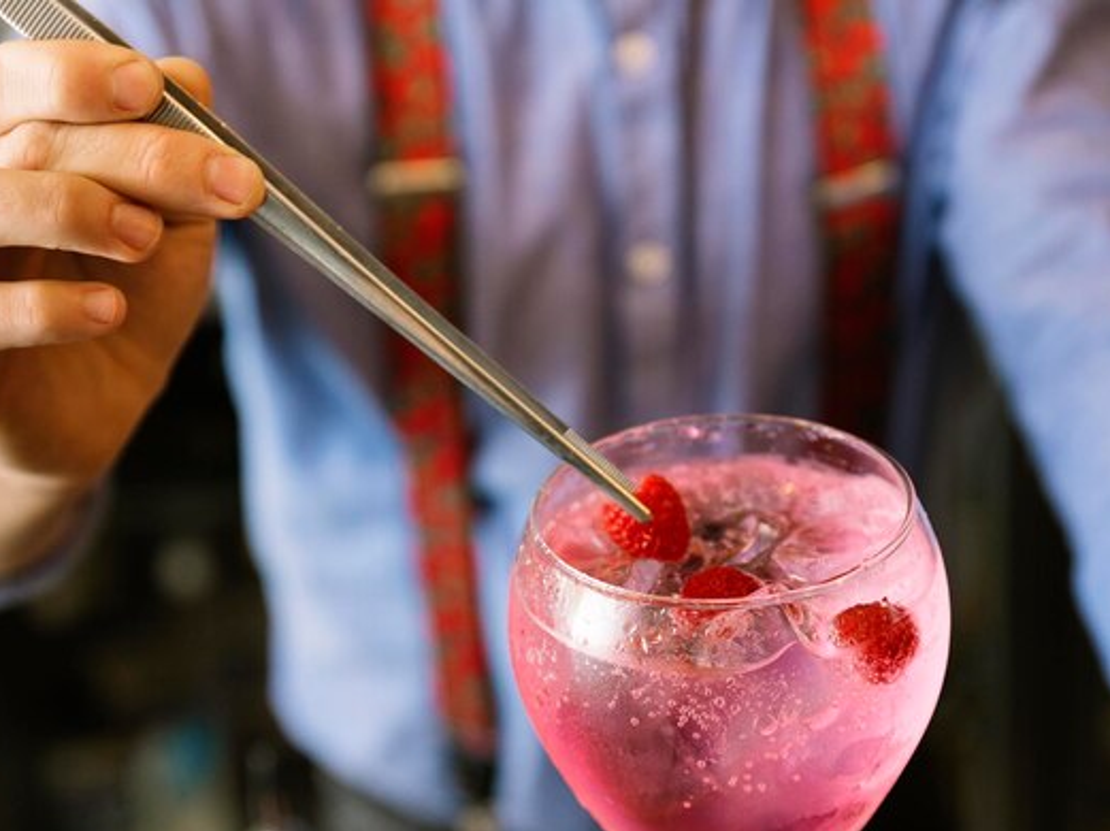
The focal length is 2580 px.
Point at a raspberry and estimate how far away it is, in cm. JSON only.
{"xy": [659, 525], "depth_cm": 63.9}
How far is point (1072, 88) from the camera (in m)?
0.932
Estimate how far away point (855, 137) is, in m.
0.982
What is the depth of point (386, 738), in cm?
105.3
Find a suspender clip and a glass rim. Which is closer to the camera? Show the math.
Suspender clip: pixel (857, 184), depth ≈ 98.5 cm
Glass rim: pixel (746, 599), depth ≈ 59.6 cm
Compare the depths: 59.6 < 98.5
Closer to the camera: glass rim
